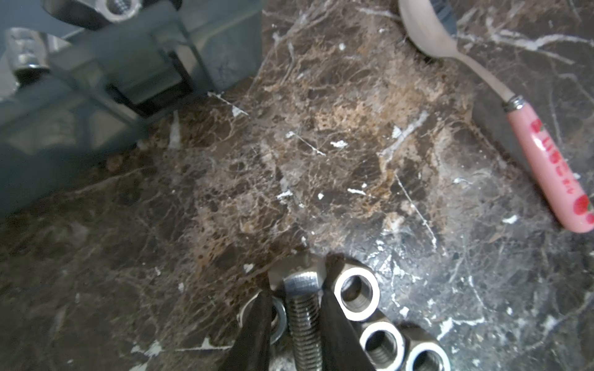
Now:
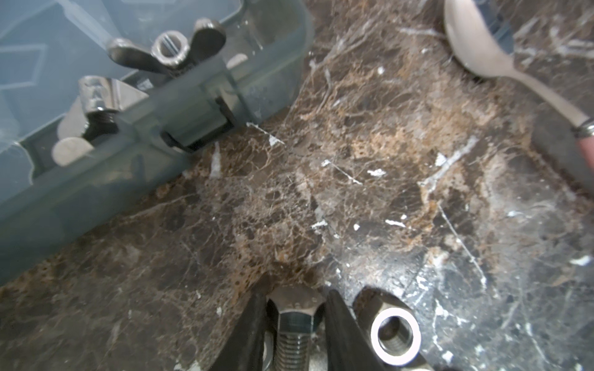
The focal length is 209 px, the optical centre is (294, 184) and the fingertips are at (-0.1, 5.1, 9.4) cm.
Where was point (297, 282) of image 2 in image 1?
[263, 252]
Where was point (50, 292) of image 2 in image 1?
out of view
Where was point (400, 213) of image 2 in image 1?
[361, 181]
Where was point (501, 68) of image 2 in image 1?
[446, 48]
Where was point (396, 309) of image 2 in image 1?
[358, 268]
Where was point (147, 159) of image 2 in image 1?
[93, 123]
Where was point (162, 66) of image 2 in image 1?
[108, 23]
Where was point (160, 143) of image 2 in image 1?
[105, 97]
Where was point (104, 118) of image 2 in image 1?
[37, 77]
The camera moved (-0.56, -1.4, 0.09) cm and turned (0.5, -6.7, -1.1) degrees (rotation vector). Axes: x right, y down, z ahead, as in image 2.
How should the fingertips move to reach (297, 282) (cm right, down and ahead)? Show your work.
Match in image 1: (263, 252)
Lens distortion: small
Corrected for the turn = (263, 252) rotated by (-0.5, 6.7, 1.1) degrees = (286, 253)
Parallax in y = 253 - 282 = -29 px
Pixels from centre = 253 - 184 = 69 px
Depth = (focal length × move down - pixels from centre × move ahead) / parallax = (209 × (-1.4) - 69 × 0.09) / (-29) = (-292.6 - 6.21) / (-29) = -298.81 / (-29) = 10.3 cm
Right of the camera ≈ 0.1 cm
Down from the camera ≈ 4.5 cm
From the fingertips = (right, down, depth) - fingertips = (0.1, 4.5, 10.3) - (-0.1, 5.1, 9.4) = (0.2, -0.6, 0.9) cm
Between the fingers? maybe
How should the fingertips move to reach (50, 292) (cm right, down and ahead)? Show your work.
Match in image 1: out of view, so can't triangulate
Depth ≈ 11.0 cm
Right of the camera ≈ -12.9 cm
Down from the camera ≈ 5.3 cm
From the fingertips = (right, down, depth) - fingertips = (-12.9, 5.3, 11.0) - (-0.1, 5.1, 9.4) = (-12.8, 0.2, 1.6) cm
Between the fingers? no
